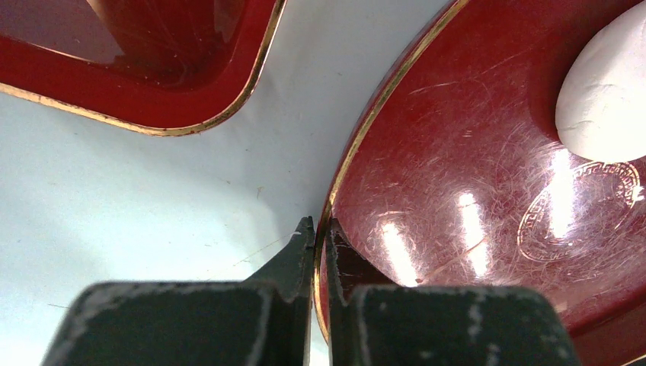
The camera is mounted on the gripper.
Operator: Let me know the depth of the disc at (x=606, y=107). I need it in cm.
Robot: The camera is 12.8 cm from the disc at (x=606, y=107).
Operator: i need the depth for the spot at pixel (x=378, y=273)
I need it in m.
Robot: About 0.085 m from the camera.
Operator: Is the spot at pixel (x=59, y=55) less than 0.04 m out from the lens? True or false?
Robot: false
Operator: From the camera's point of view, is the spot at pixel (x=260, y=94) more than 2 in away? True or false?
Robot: true
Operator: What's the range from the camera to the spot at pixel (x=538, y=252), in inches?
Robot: About 7.6 in from the camera.
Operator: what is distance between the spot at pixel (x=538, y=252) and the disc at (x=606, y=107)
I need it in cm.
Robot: Estimated: 9.7 cm.
